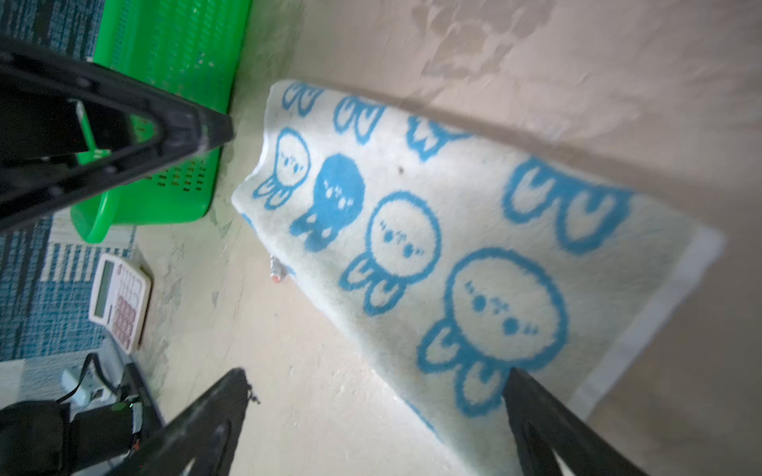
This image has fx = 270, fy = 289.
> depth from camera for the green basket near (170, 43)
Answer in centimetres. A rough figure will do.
~26 cm
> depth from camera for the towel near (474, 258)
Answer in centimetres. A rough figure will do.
~13 cm
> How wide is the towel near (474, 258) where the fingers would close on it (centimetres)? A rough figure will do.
~12 cm
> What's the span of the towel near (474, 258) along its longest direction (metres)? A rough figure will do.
~0.24 m
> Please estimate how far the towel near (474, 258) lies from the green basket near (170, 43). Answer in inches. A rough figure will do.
~13 in
